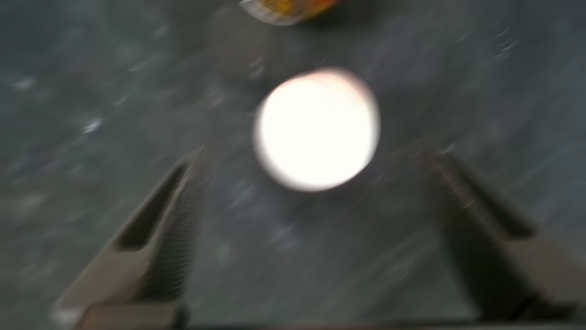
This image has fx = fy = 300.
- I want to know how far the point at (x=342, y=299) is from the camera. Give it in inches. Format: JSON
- {"answer_in": 9.5}
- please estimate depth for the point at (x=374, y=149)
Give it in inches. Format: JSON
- {"answer_in": 8.3}
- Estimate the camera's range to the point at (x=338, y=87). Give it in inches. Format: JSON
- {"answer_in": 6.3}
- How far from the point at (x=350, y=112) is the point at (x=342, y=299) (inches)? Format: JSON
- {"answer_in": 6.3}
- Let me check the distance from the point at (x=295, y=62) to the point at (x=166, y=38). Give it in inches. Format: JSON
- {"answer_in": 3.0}
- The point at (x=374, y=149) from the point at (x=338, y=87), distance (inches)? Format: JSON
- {"answer_in": 2.7}
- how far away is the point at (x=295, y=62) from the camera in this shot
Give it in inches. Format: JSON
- {"answer_in": 7.2}
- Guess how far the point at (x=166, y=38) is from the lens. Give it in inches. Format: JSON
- {"answer_in": 6.5}
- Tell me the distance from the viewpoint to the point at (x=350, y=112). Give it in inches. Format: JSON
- {"answer_in": 6.3}
